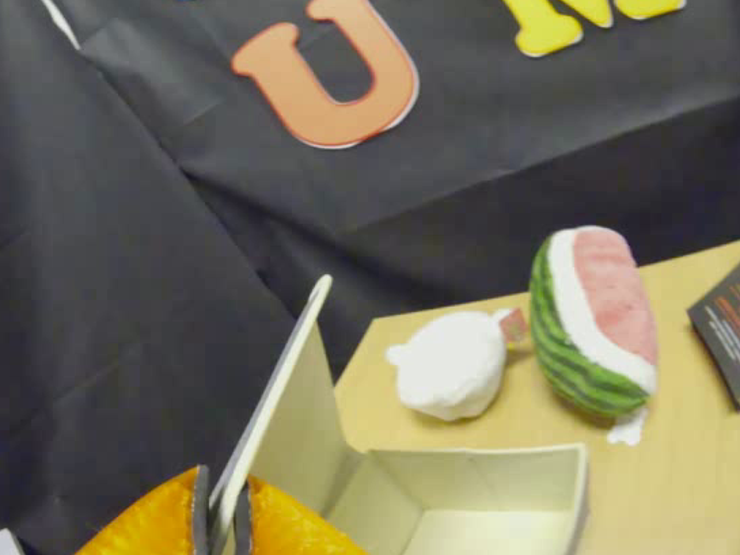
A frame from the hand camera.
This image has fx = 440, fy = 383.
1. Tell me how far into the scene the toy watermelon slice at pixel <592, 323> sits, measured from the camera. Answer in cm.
Approximately 41.8cm
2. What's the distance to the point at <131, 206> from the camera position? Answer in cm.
Approximately 80.4cm
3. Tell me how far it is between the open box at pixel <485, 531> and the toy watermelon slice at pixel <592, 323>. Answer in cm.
Approximately 26.3cm
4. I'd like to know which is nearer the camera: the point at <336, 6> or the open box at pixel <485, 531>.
The open box at pixel <485, 531>
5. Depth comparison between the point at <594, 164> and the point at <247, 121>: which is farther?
The point at <247, 121>
